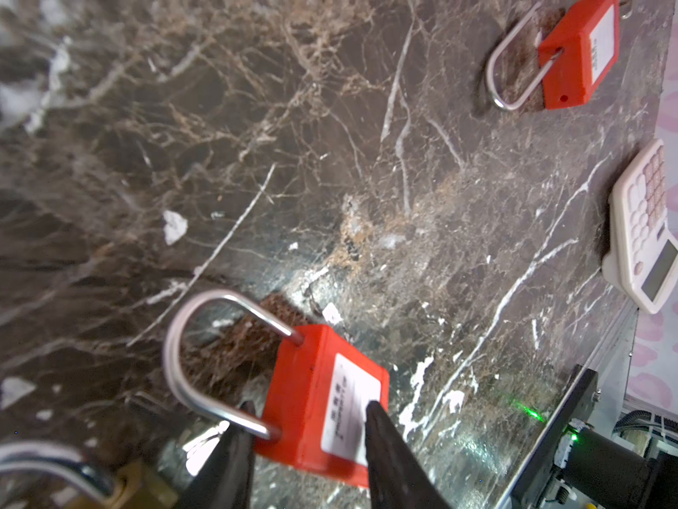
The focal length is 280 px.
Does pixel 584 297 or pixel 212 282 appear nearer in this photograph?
pixel 212 282

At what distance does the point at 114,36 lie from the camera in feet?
0.202

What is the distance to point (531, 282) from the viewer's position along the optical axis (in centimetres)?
24.1

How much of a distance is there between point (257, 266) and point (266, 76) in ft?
0.183

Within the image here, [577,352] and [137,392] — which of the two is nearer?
[137,392]

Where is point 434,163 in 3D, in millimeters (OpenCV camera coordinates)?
(45, -41, 141)

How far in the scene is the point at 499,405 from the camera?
252 millimetres

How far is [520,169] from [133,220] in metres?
0.213

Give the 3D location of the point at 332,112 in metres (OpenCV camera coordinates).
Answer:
(-0.003, -0.047, 0.102)

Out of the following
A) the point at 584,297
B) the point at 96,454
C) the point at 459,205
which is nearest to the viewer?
the point at 96,454

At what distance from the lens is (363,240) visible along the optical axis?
0.401ft

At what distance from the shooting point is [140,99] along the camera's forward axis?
0.067 m

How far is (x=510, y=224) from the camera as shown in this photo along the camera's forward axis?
200mm

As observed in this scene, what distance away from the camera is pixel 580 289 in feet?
1.058

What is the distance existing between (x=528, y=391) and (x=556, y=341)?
0.058m

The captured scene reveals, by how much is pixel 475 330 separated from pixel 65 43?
0.741 feet

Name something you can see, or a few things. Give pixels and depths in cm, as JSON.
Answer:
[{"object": "marble tabletop", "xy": [354, 177], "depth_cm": 11.3}]

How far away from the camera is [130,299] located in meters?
0.073
